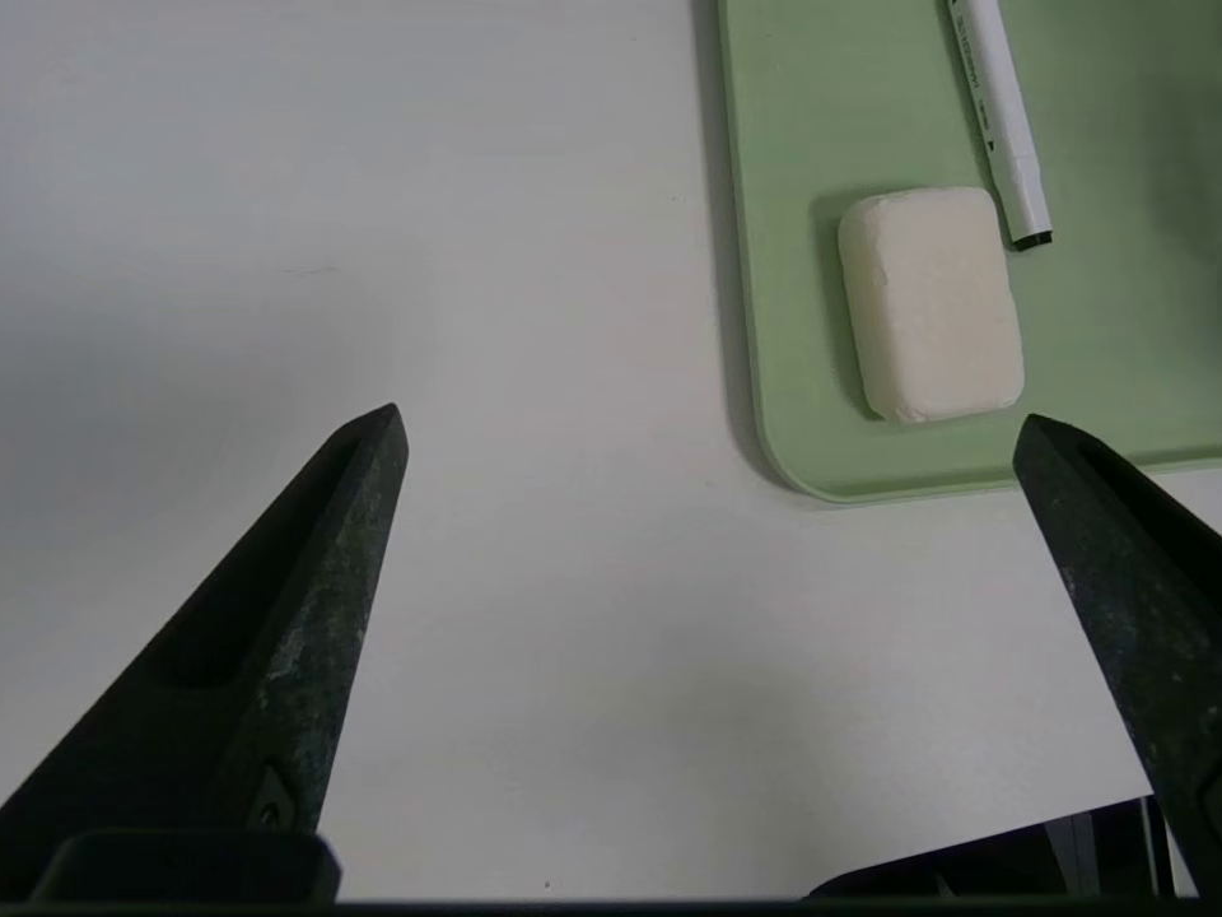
Question: What's the grasp width for the white block?
a: 63 mm
b: 33 mm
Answer: a

Question: How far is the white block from me, looking through this camera?
a: 176 mm
b: 103 mm
c: 300 mm
Answer: c

